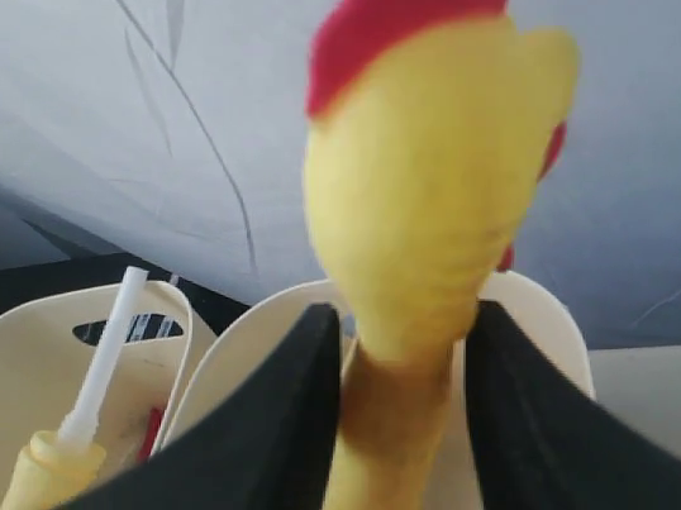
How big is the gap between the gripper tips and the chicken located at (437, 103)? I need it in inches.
2.2 inches.
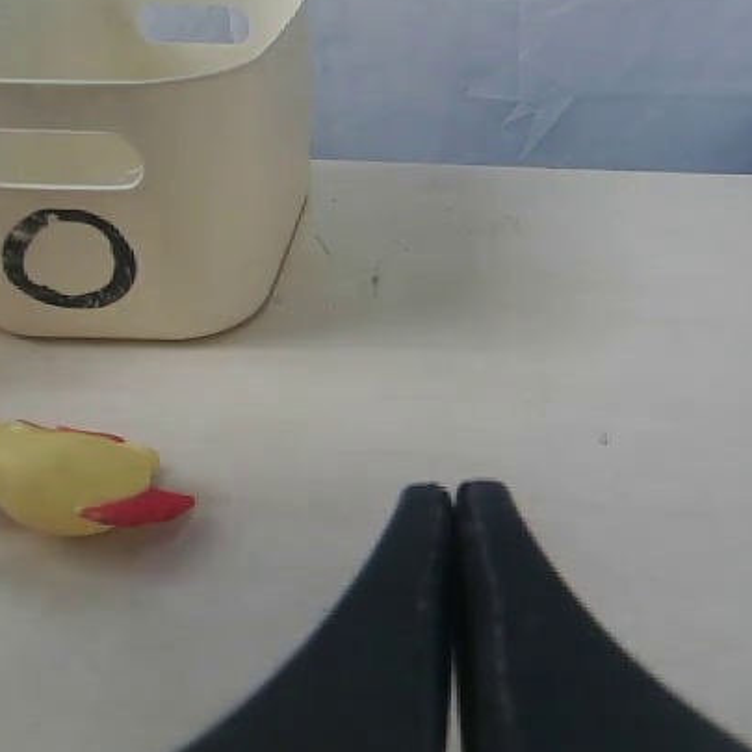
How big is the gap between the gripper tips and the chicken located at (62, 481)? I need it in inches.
10.7 inches.
